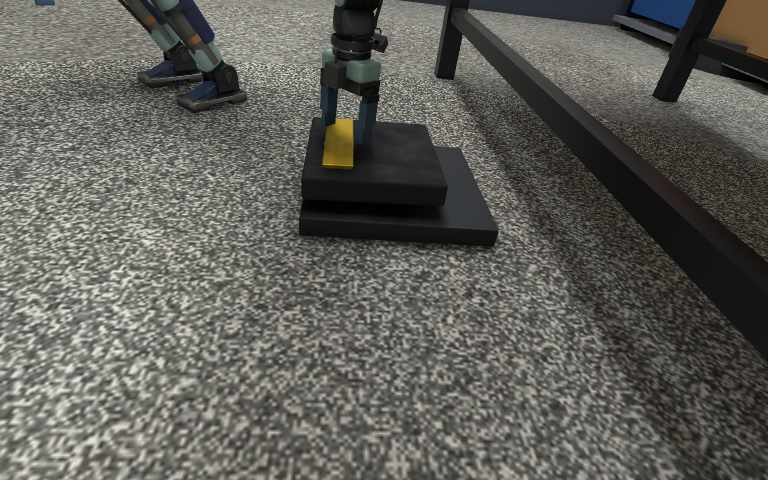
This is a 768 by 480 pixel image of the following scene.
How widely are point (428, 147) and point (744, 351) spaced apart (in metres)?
0.560

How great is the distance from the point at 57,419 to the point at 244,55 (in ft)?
4.368

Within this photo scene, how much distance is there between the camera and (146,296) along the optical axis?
57.0 cm

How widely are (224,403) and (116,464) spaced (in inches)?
3.99

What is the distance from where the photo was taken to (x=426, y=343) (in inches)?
22.04

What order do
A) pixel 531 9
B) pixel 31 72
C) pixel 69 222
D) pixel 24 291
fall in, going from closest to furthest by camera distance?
pixel 24 291 < pixel 69 222 < pixel 31 72 < pixel 531 9

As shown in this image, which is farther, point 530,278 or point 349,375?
point 530,278

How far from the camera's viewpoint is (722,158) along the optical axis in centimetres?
122.3

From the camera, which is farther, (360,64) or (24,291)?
(360,64)

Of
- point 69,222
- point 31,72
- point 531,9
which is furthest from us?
point 531,9

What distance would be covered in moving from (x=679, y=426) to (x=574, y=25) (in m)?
3.052

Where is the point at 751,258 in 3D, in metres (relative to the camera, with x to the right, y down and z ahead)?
(0.316, 0.016, 0.388)

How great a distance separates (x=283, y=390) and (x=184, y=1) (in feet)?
2.773

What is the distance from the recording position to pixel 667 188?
1.597 ft

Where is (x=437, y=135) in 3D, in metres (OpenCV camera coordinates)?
(0.133, -0.259, 1.120)

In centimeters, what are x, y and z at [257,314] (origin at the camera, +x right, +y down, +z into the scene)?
(-15.9, 9.3, 56.6)

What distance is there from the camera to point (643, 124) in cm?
138.7

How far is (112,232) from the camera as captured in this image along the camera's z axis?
0.665 m

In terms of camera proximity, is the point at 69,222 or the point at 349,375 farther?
the point at 69,222

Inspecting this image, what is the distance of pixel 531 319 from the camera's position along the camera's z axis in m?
0.617

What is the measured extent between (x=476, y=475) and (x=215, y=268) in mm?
420

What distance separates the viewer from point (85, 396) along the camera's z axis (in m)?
0.451

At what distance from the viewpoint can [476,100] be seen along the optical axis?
4.558ft
